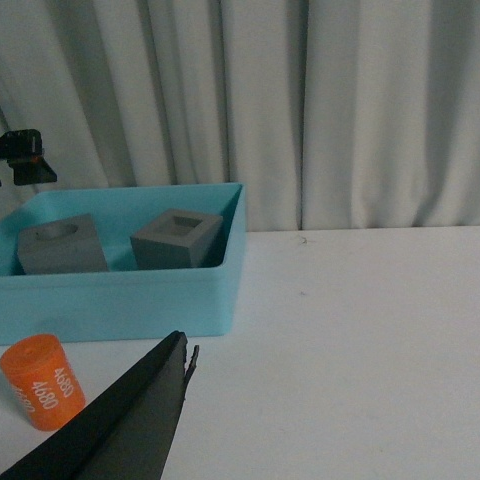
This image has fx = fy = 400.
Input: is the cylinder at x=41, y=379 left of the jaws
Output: yes
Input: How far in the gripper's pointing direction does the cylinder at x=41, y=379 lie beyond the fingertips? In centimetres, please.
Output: 15.8
